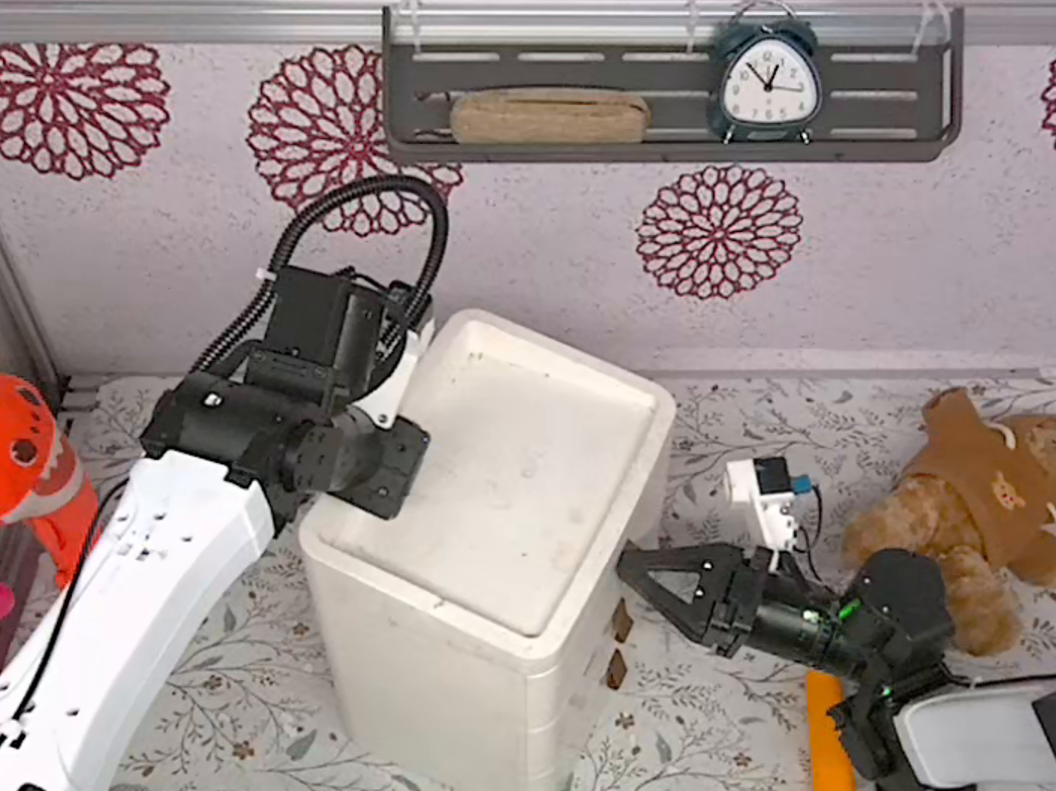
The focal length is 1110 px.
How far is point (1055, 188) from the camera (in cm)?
110.9
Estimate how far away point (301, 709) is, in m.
0.985
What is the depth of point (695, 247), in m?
1.168
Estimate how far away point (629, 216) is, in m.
1.134
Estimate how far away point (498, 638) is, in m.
0.733
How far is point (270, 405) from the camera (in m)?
0.566
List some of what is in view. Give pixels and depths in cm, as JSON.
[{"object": "white plastic drawer cabinet", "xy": [474, 635], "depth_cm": 73.7}, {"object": "brown gingerbread plush toy", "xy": [981, 501], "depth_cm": 102.4}]
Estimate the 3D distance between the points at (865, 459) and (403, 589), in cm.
62.2
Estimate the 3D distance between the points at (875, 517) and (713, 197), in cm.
36.5
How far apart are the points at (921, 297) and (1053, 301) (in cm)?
14.3
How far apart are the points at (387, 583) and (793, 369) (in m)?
0.695
